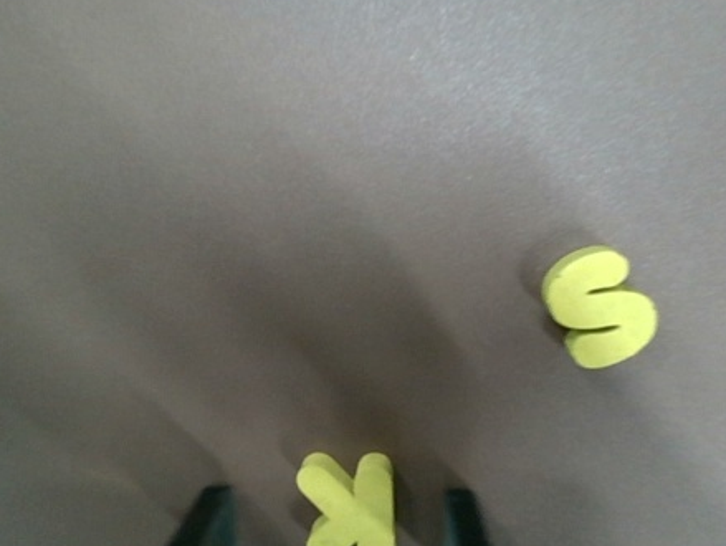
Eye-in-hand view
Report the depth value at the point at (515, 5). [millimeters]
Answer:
132 mm.
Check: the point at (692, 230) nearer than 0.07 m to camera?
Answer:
No.
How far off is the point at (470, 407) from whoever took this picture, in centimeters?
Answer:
14.8 cm.
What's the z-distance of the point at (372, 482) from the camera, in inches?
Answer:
5.9 in.
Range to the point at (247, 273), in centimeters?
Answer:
14.7 cm.
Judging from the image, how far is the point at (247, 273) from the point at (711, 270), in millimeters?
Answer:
103 mm.
